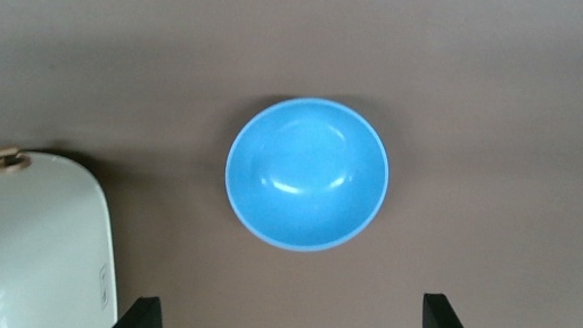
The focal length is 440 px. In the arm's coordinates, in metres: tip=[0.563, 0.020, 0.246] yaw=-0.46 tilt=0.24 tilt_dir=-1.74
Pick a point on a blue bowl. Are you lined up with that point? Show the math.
Blue bowl: at (308, 169)
Going straight down, the gripper lands at: (290, 124)
Error right in the picture ≈ 0.015 m
Error up in the picture ≈ -0.045 m
Picture right, in the arm's axes = (cos(yaw), sin(yaw)) = (cos(-0.46), sin(-0.46)) = (0.896, -0.444)
Picture up, in the arm's axes = (-sin(yaw), cos(yaw)) = (0.444, 0.896)
Move = error right * picture right + error up * picture up = 0.015 * (0.896, -0.444) + (-0.045) * (0.444, 0.896) = (-0.007, -0.047) m
Target = tip + move = (0.563, 0.020) + (-0.007, -0.047) = (0.556, -0.027) m
Length of the move = sqrt((-0.007)^2 + (-0.047)^2) = 0.048 m
Lined up (within 0.02 m)? 0.048 >= 0.02, so no
